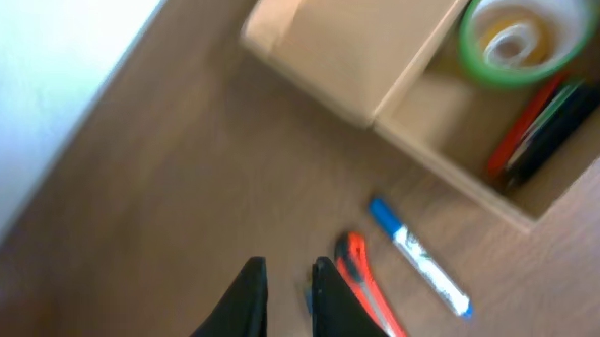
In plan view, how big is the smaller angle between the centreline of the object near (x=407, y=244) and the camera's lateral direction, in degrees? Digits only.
48
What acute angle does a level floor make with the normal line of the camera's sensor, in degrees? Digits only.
72
